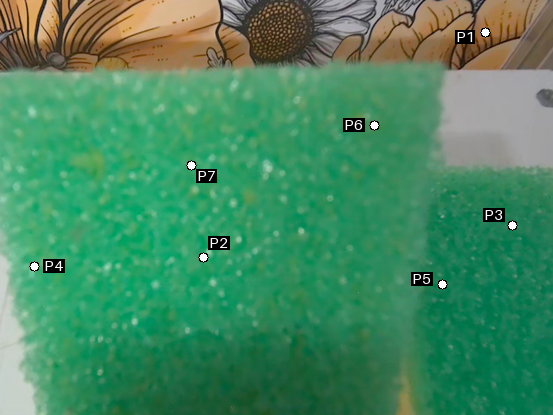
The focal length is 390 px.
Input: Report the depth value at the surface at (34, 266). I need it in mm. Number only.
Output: 58
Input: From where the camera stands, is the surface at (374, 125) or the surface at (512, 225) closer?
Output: surface at (374, 125)
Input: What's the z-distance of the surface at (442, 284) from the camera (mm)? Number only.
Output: 137
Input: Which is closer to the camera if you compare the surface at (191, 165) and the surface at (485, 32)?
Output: surface at (191, 165)
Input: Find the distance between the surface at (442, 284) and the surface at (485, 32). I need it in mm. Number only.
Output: 275
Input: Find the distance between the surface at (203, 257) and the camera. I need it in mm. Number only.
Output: 61
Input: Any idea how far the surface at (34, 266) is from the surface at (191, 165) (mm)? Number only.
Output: 30
